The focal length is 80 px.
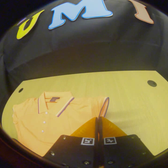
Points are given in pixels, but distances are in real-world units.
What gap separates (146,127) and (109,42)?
1.375 ft

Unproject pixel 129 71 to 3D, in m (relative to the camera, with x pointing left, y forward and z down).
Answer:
(-0.252, 0.360, -0.082)

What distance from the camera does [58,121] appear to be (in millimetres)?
203

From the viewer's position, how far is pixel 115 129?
0.081 metres

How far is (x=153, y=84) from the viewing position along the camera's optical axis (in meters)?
0.238

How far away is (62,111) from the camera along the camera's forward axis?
23.3cm

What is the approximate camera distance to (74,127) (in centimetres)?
17.2

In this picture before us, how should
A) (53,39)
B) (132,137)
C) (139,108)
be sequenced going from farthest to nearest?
(53,39), (139,108), (132,137)

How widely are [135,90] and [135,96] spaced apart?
3.3 cm

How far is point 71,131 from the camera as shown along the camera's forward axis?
0.536ft

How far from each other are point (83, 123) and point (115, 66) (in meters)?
0.349

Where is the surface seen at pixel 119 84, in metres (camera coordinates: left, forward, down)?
(-0.152, 0.293, 0.002)

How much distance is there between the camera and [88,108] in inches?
8.77

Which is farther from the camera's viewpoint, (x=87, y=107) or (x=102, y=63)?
(x=102, y=63)

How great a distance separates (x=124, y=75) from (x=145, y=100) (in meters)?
0.192

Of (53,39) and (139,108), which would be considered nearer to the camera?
(139,108)

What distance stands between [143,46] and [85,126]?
467 mm

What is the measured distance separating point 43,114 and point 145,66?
594 millimetres

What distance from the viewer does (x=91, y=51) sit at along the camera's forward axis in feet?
1.126

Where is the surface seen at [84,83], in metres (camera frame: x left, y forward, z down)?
(-0.001, 0.351, -0.006)

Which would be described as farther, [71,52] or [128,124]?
[71,52]

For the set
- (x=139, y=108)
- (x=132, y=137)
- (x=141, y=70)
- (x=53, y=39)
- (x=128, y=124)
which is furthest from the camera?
(x=141, y=70)

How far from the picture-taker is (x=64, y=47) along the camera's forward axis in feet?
1.129
